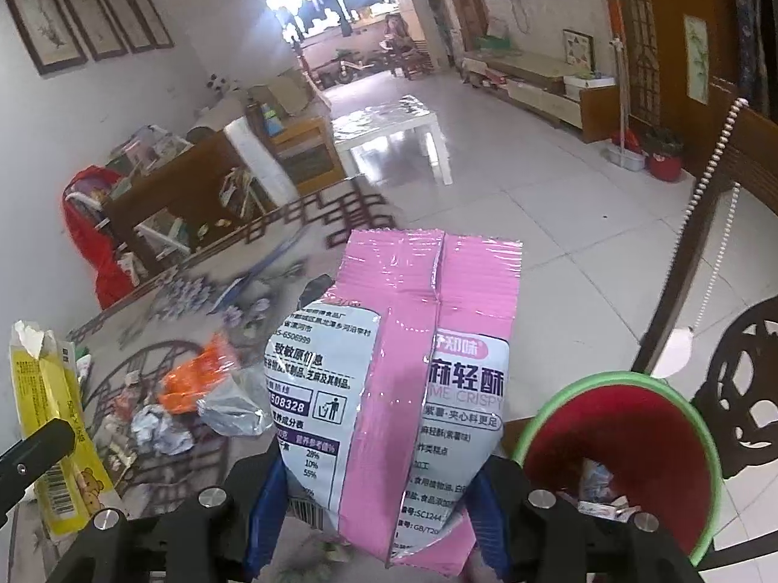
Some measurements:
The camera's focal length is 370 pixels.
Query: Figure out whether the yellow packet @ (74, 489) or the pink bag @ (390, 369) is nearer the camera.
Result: the pink bag
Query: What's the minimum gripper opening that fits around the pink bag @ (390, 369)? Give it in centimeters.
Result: roughly 6.4 centimeters
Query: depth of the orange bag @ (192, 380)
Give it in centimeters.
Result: roughly 37.1 centimeters
